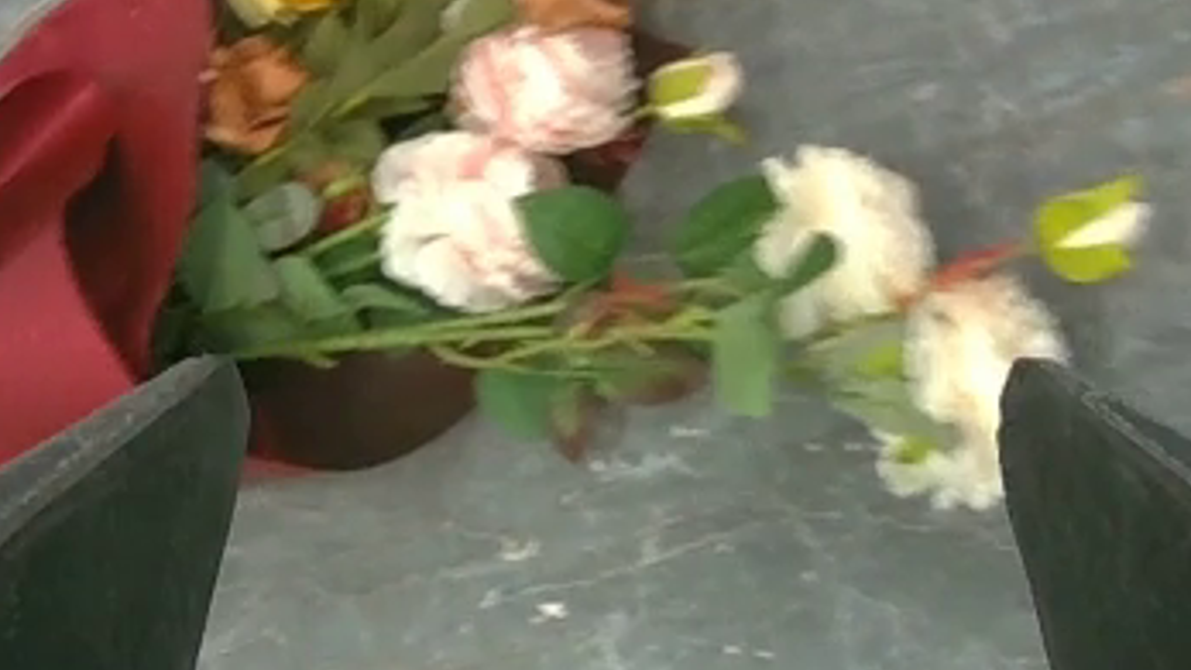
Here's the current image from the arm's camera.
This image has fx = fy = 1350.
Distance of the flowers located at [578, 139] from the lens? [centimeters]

It's about 46.4 cm away.

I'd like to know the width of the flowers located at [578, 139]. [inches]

It's about 1.7 in across.

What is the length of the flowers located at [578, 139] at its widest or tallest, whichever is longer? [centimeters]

Somewhere around 6.3 cm.

